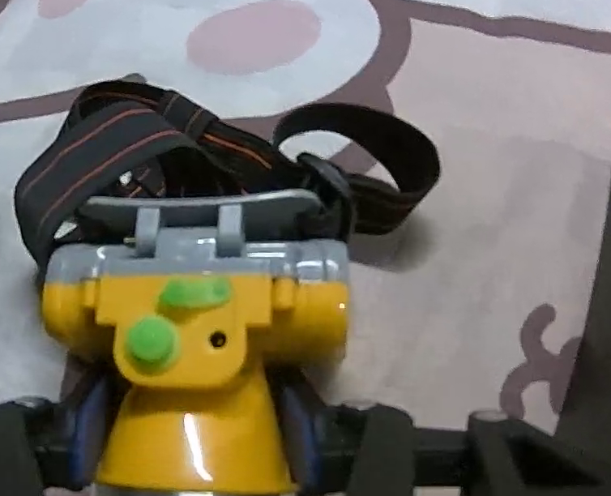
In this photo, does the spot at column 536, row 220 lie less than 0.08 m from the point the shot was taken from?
No.
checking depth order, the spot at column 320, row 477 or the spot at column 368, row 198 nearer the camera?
The spot at column 320, row 477 is in front.
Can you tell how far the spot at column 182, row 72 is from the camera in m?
The camera is 0.214 m from the spot at column 182, row 72.
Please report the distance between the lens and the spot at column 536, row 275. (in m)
Estimated at 0.177 m.
